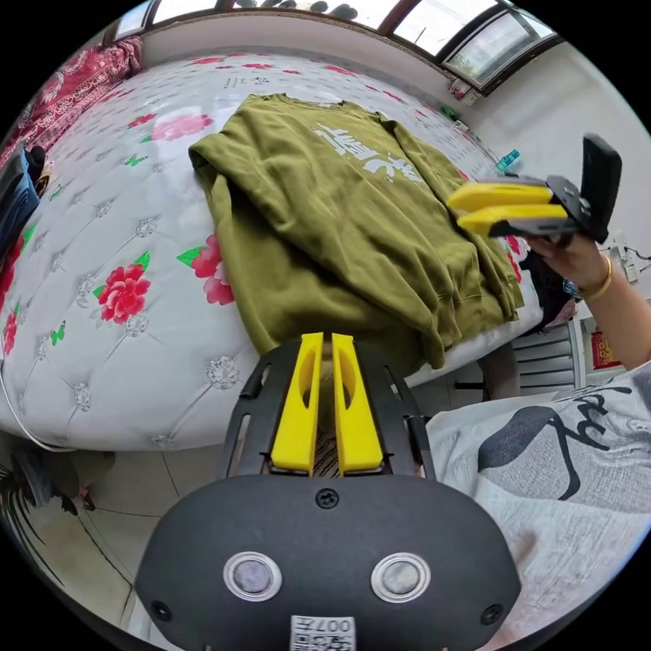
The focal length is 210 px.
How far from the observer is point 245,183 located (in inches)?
8.38

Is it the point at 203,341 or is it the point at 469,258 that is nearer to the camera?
the point at 203,341

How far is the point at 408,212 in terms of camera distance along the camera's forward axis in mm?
325

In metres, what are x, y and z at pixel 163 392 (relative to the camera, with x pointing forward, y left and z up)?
(0.162, 0.159, -0.063)

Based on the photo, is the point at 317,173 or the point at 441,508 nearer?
the point at 441,508

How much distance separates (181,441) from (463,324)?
0.416 m

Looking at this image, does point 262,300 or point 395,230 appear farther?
point 395,230

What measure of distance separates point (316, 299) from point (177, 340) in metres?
0.148

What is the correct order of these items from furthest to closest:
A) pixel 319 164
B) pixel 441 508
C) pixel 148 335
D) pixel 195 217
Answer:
pixel 319 164, pixel 195 217, pixel 148 335, pixel 441 508

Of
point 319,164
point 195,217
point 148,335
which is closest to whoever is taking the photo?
point 148,335

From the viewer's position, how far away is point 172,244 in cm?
20.2

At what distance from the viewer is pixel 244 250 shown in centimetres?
21.9

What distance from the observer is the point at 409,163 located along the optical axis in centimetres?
38.6

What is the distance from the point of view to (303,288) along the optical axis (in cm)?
21.5

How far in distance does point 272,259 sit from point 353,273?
9.0 centimetres

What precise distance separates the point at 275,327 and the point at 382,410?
0.151m

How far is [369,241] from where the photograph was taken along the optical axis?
26.1cm

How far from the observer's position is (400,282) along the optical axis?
0.735 feet

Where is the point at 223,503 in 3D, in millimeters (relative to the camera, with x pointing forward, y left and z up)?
(40, 29, -48)

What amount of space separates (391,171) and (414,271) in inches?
10.47

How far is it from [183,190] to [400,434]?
35.8cm

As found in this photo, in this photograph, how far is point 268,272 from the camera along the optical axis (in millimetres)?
219

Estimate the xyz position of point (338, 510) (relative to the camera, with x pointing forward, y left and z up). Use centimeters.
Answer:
(4.1, -0.3, -4.8)
